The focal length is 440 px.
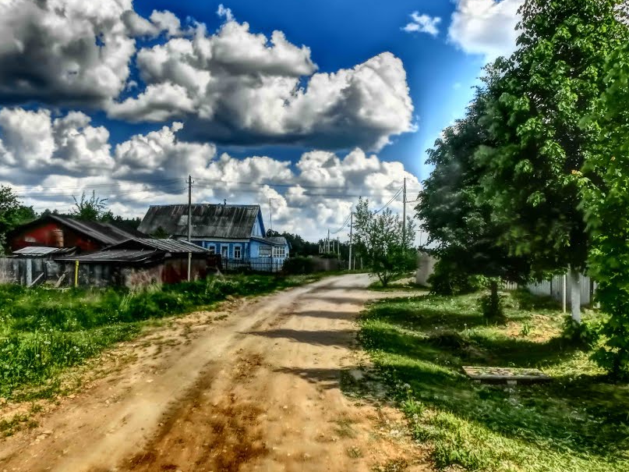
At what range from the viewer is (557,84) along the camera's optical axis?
36.9ft

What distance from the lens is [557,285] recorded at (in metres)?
19.1

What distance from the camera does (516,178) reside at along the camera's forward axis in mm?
11604

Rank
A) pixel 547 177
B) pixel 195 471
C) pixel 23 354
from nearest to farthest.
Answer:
1. pixel 195 471
2. pixel 23 354
3. pixel 547 177

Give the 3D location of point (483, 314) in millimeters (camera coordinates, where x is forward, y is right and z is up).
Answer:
(15950, 6050, -2840)

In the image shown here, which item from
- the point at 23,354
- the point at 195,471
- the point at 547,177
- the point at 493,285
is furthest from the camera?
the point at 493,285

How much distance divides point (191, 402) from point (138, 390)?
46.8 inches

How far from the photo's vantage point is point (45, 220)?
3233 centimetres

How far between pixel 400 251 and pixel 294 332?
698 inches

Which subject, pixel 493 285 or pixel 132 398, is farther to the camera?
pixel 493 285

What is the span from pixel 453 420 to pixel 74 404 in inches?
238

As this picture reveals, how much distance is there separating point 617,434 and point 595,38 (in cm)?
967

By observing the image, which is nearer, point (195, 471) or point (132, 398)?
point (195, 471)

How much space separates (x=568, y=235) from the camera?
11201 millimetres

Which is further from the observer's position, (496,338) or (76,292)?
(76,292)

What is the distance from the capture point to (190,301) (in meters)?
16.8

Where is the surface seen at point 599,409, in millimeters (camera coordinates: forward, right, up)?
(7574, 4798, -2925)

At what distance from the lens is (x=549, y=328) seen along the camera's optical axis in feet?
45.9

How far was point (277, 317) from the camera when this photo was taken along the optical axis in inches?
619

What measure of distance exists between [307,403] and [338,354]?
11.4 feet

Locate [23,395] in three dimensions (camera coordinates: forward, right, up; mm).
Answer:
(7240, -5014, -2745)

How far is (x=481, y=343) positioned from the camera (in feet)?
41.2

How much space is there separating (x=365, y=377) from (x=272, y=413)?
2.62 m
